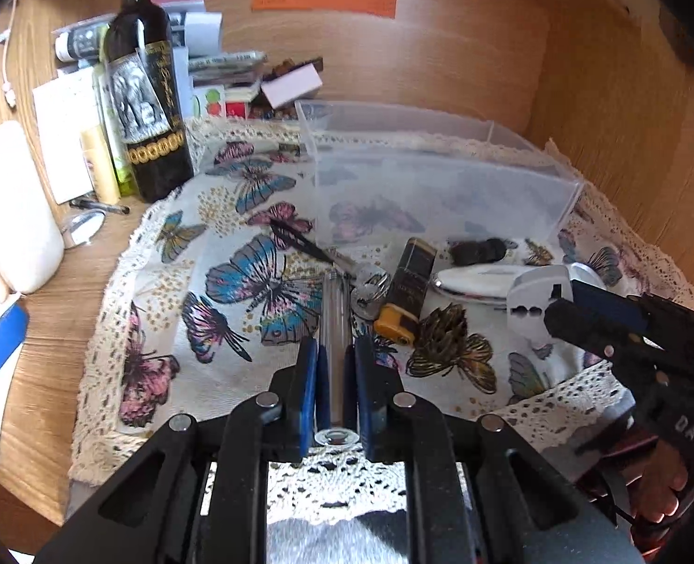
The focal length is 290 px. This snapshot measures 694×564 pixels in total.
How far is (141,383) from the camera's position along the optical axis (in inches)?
4.48

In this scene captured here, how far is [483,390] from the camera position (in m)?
0.14

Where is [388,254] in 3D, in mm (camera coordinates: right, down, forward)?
(30, -20, 203)

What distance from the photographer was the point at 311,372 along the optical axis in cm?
9.5

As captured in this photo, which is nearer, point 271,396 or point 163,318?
point 271,396

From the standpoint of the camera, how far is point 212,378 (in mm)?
121

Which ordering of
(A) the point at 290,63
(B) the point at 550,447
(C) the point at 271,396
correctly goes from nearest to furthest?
(C) the point at 271,396, (B) the point at 550,447, (A) the point at 290,63

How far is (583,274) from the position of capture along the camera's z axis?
16.2 cm

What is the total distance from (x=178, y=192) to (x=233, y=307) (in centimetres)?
16.0

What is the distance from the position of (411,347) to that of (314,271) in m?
0.08

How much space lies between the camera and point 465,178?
175 millimetres

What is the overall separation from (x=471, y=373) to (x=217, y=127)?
33.5 cm

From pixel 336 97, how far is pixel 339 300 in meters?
0.37

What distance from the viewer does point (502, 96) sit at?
0.39m

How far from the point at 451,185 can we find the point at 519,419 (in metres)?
0.15

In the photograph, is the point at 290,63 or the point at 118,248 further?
the point at 290,63

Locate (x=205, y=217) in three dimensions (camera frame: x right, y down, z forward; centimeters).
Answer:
(-12.0, -5.4, 21.8)

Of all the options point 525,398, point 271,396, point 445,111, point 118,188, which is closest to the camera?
point 271,396

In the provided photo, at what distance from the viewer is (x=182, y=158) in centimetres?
23.9

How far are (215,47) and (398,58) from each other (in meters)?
0.27

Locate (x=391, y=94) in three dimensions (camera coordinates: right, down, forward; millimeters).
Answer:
(74, -296, 380)

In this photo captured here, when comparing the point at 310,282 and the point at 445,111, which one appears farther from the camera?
the point at 445,111

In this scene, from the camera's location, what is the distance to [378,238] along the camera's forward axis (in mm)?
205
